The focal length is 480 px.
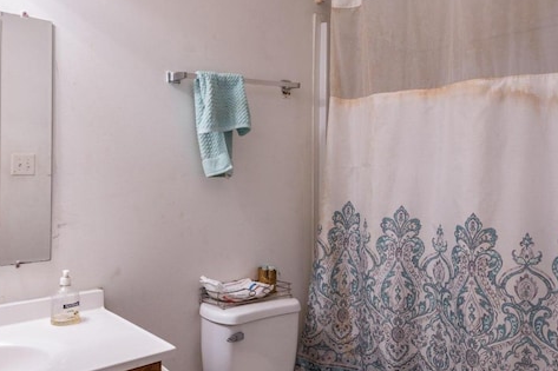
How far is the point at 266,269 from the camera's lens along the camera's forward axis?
192 cm

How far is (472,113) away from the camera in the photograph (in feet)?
5.27

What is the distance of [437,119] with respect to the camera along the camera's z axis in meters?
1.72

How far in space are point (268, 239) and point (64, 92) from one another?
0.98 metres

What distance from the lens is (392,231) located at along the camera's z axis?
184 cm

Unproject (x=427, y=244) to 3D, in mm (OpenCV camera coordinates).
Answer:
(527, 209, 1756)

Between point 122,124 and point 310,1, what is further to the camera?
point 310,1

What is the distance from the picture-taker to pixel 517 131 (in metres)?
1.54

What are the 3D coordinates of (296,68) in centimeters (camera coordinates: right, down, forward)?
(8, -51, 207)

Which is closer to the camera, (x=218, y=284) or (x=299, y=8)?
(x=218, y=284)

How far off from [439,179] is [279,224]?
26.3 inches

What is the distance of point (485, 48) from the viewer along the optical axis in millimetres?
1588

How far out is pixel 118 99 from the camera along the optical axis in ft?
5.02

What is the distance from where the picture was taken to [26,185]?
1.35 meters

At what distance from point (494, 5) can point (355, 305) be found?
3.91 feet

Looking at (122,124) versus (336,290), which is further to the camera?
(336,290)

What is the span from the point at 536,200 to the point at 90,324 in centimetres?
138

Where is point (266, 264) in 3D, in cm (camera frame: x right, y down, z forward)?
(-6, 32, 198)

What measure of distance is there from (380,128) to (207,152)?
668 millimetres

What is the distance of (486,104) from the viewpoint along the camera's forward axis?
1579 mm

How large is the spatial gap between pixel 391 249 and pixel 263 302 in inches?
20.3
